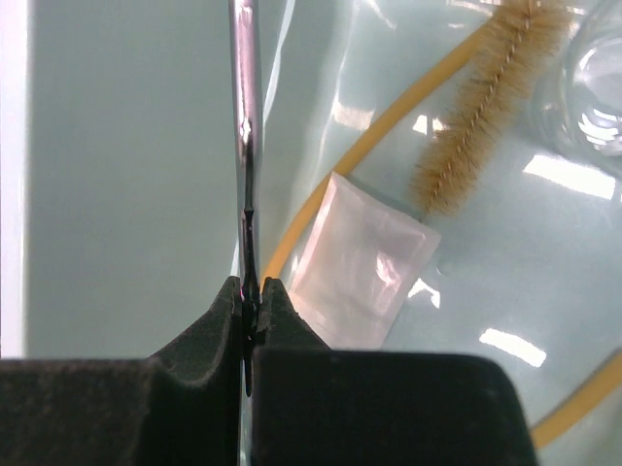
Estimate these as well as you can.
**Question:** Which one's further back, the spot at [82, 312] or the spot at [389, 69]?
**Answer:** spot at [389, 69]

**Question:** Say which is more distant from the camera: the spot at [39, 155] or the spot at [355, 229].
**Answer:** spot at [355, 229]

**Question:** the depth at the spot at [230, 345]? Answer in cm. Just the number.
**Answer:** 8.5

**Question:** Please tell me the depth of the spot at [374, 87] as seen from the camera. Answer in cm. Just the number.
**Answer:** 19.6

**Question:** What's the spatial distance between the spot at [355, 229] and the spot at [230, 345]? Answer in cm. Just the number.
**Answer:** 13.6

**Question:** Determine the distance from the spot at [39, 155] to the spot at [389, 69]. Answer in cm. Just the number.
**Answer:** 14.9

